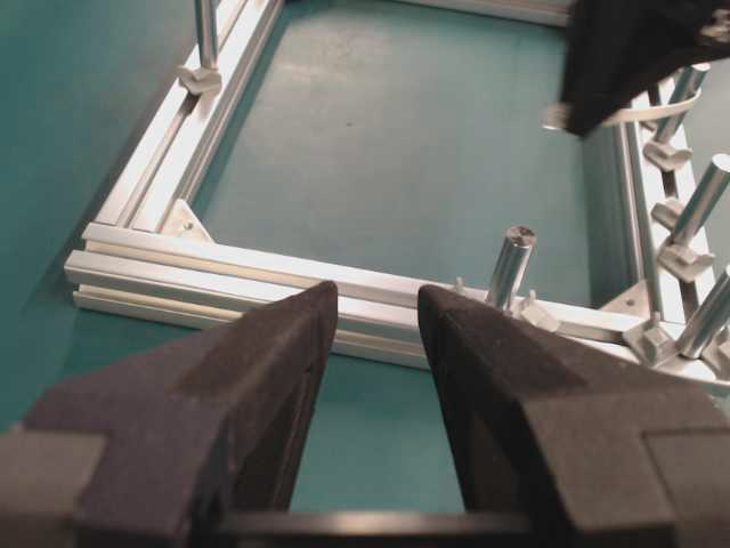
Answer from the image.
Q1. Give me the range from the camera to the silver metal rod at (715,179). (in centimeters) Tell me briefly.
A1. 33.6 centimeters.

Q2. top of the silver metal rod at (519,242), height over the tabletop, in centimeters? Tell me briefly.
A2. It reaches 7.8 centimeters.

